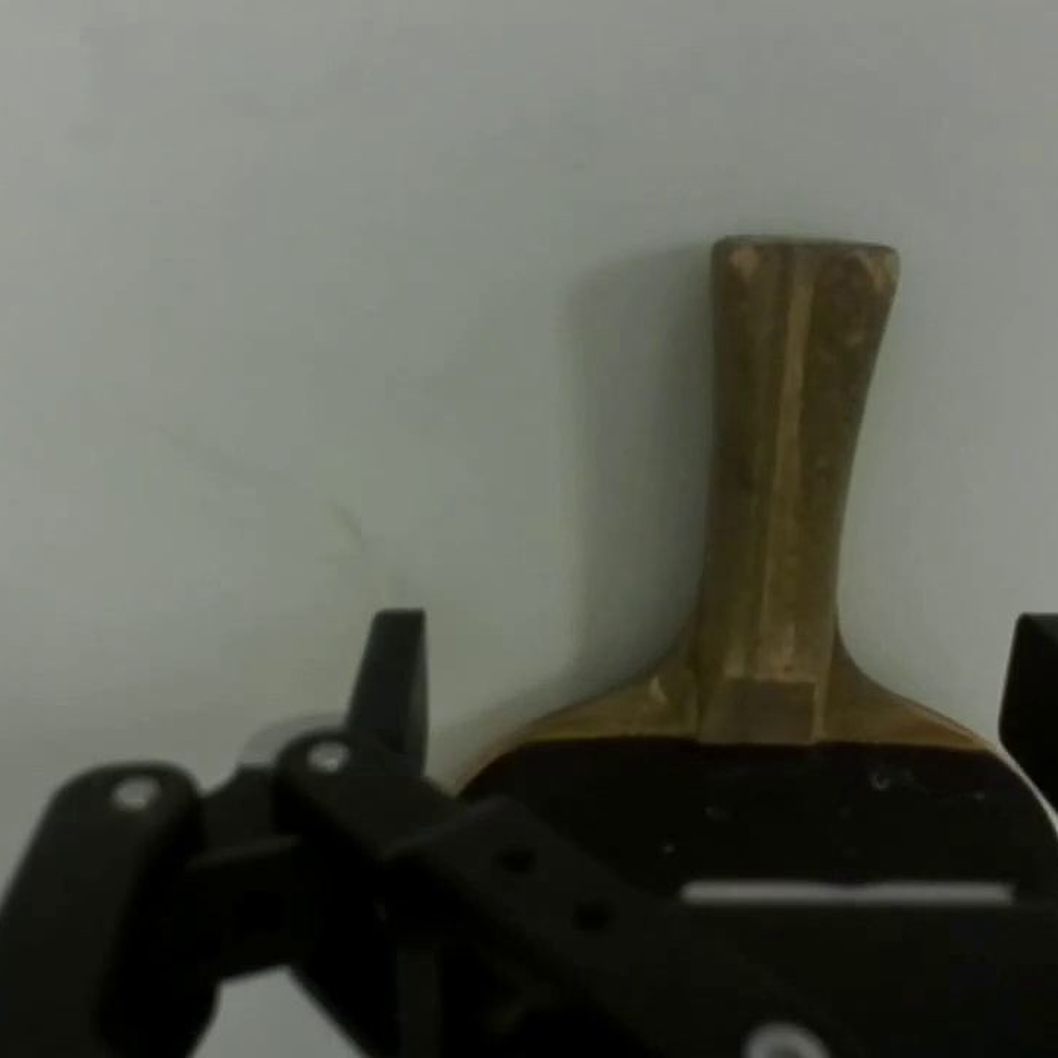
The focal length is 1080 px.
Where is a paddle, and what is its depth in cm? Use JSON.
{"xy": [783, 800], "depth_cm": 21.6}
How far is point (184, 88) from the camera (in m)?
0.199
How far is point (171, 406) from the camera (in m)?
0.219
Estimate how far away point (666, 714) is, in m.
0.225
